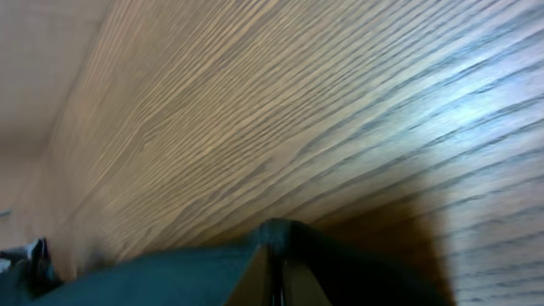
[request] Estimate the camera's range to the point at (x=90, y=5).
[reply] ~34.5 cm
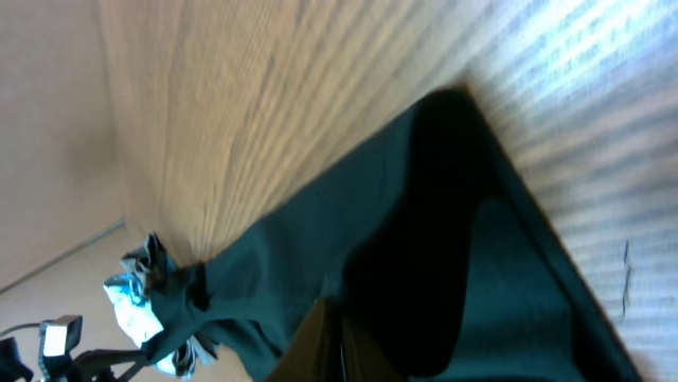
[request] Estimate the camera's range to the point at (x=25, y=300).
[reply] ~99.2 cm
